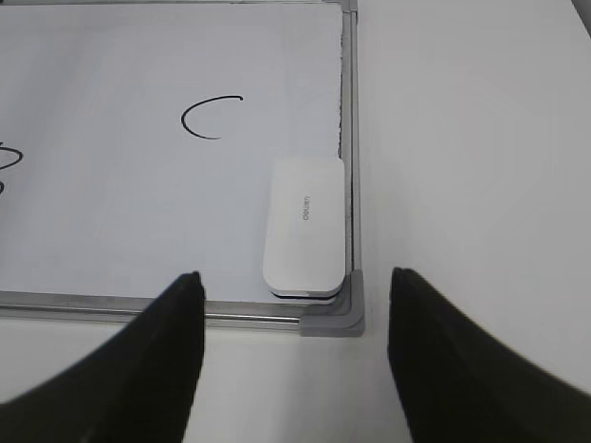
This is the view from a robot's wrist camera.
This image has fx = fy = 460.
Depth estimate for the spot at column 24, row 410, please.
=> ~0.065 metres.
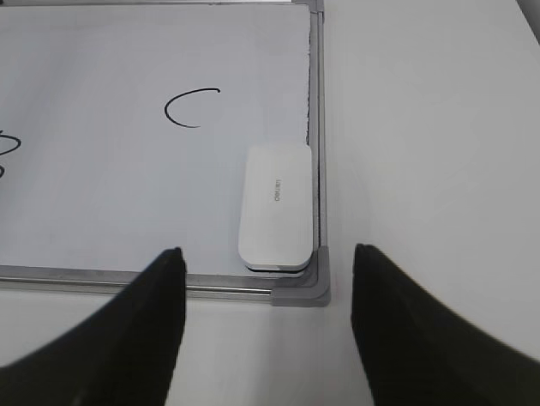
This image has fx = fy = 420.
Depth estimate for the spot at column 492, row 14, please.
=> ~0.572 metres.
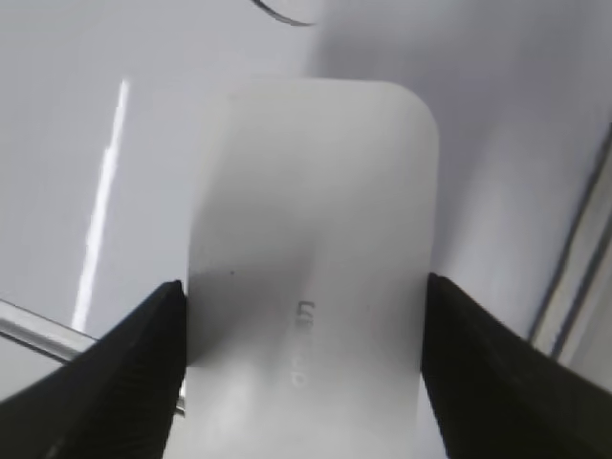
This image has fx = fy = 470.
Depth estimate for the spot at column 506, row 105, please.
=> ~0.189 metres.
